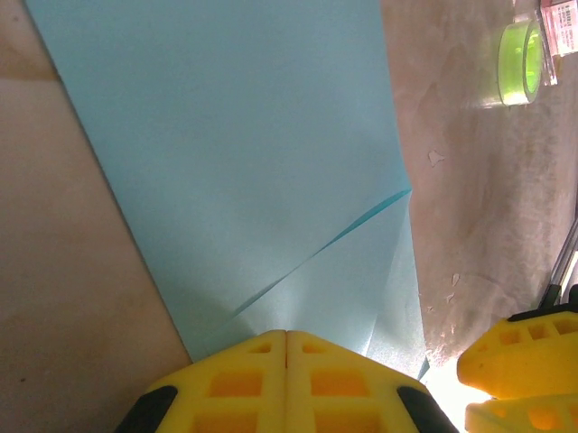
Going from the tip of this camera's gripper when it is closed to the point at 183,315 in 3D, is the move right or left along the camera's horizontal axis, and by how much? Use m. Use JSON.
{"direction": "left", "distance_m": 0.022}

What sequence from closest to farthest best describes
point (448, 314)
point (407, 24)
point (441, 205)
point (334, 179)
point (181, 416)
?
point (181, 416) < point (334, 179) < point (407, 24) < point (441, 205) < point (448, 314)

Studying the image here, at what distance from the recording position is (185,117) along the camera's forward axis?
0.071 metres

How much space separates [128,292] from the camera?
67 mm

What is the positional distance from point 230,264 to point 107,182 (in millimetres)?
33

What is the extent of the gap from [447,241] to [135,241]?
0.153 metres

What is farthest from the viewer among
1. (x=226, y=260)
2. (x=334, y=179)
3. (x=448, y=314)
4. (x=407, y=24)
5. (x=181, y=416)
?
(x=448, y=314)

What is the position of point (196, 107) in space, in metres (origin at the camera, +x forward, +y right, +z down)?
(0.073, -0.018, -0.023)

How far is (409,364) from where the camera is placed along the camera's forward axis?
15.9 centimetres

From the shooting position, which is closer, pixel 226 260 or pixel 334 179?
pixel 226 260

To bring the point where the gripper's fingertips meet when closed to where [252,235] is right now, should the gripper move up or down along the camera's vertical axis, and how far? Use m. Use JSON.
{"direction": "up", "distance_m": 0.030}

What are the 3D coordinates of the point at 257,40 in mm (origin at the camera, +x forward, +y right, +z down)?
(82, -6, -41)

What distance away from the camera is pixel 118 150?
0.063 metres

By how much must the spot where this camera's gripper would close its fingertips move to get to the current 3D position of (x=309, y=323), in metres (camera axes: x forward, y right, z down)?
(0.012, 0.007, -0.003)

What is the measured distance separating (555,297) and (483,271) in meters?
0.281

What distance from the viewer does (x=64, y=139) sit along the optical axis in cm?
5.7

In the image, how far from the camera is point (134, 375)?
6.9 cm

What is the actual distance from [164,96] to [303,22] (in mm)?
46

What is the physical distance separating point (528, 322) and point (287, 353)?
0.154 metres

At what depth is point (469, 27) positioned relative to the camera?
0.543 feet

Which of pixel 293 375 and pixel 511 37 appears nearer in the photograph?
pixel 293 375

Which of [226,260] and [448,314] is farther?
[448,314]

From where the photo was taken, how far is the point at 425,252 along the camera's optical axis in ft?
0.518

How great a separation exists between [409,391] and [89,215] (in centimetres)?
6.4

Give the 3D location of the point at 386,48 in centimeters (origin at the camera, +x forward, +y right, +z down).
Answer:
(11.9, 3.5, -5.8)

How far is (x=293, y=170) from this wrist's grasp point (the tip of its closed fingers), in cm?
4.7

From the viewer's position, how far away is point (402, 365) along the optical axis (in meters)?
0.154
